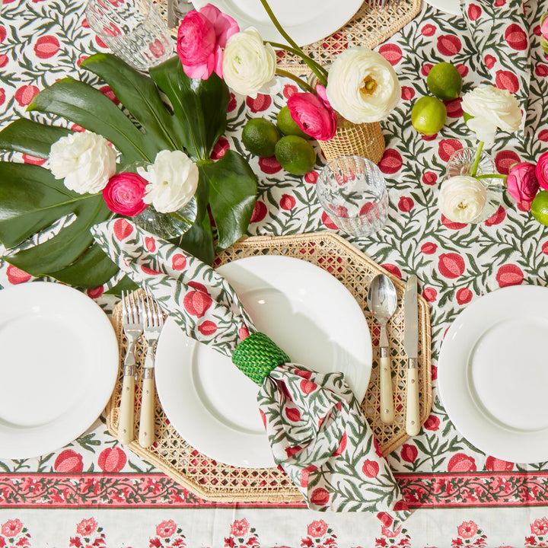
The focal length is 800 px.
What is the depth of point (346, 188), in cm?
111.1
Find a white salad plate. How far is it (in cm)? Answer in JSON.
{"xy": [289, 326], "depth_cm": 107.2}
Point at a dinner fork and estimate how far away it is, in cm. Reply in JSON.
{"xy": [148, 385], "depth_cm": 105.8}
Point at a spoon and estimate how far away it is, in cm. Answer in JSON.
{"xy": [382, 315], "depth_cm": 105.4}
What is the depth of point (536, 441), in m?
0.99
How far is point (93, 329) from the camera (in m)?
1.09
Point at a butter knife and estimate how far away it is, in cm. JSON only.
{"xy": [411, 355], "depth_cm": 103.4}
